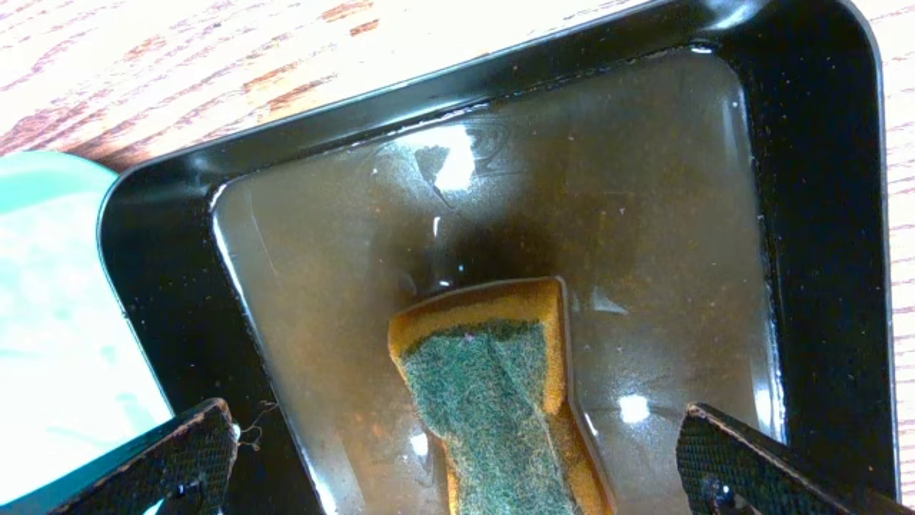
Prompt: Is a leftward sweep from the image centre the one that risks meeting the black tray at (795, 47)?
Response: no

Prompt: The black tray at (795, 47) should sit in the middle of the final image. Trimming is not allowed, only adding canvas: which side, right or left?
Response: right

